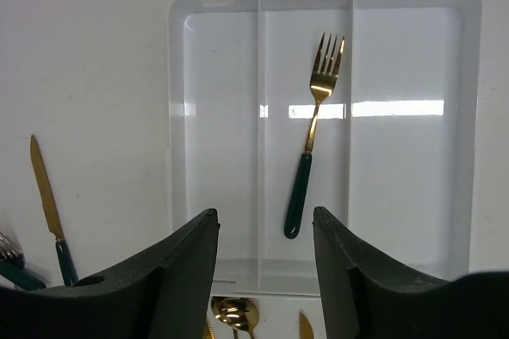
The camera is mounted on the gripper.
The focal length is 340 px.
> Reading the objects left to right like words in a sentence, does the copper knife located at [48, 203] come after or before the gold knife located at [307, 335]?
before
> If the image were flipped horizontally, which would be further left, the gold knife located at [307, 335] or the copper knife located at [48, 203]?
the gold knife
